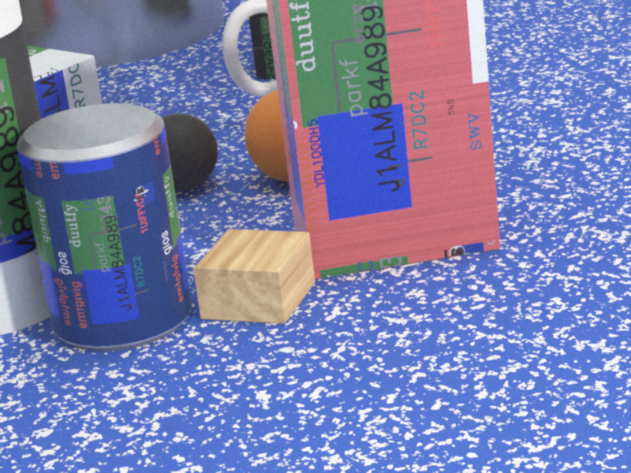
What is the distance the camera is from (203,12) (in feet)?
4.360

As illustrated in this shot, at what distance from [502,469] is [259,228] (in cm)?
30.8

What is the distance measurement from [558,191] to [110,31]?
18.13 inches

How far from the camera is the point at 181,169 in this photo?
1006 millimetres

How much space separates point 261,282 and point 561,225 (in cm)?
18.6

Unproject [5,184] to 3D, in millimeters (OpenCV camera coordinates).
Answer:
(-159, -27, 844)

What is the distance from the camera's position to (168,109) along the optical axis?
1.182 m

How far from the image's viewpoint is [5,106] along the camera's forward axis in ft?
2.738

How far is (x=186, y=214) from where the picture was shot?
0.996 metres

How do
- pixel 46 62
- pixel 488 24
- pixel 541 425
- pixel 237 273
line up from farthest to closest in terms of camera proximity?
pixel 488 24 > pixel 46 62 > pixel 237 273 > pixel 541 425

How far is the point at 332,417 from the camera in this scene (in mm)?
752

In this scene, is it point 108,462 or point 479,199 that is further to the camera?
point 479,199

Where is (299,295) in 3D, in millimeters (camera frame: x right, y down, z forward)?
(-8, 31, 863)

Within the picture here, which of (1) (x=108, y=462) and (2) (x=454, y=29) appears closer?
(1) (x=108, y=462)

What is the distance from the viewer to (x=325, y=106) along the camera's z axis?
0.852 m

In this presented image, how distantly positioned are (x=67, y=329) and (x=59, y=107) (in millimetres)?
269

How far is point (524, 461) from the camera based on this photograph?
700 millimetres
